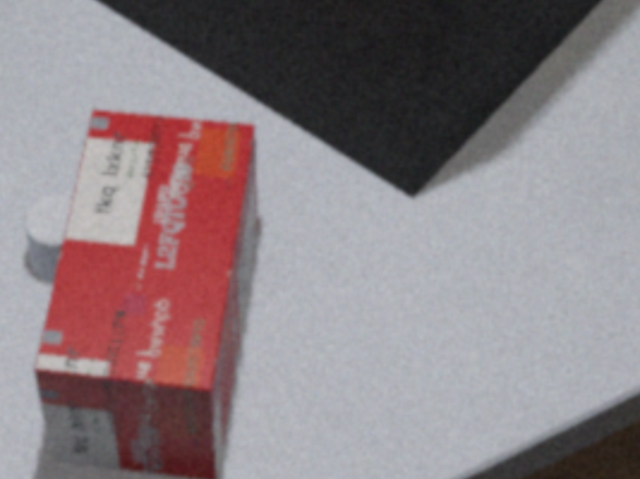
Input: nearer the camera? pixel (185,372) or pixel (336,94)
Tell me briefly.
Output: Depth-wise, of pixel (185,372) and pixel (336,94), the nearer is pixel (185,372).
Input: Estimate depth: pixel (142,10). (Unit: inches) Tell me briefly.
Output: Along the camera's viewing axis, pixel (142,10) is 38.3 inches out.
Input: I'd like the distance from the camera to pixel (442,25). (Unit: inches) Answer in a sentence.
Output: The distance from the camera to pixel (442,25) comes out to 33.3 inches.
